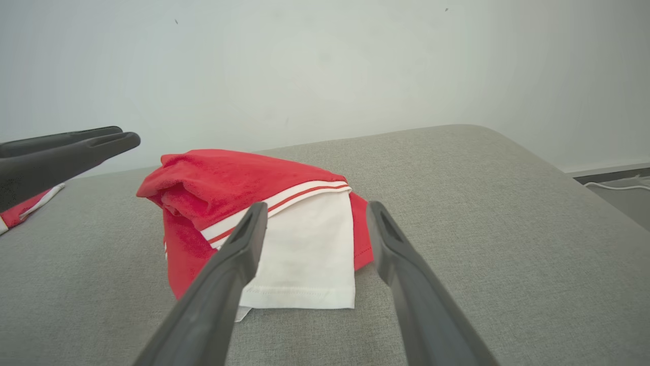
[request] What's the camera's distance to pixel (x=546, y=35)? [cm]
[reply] 52.3
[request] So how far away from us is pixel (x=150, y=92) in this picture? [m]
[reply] 0.553
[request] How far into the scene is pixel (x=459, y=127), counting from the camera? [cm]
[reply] 49.0
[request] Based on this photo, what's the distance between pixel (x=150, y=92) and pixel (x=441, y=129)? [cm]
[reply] 63.1
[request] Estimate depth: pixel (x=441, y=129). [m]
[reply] 0.478
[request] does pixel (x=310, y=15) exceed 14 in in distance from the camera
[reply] yes
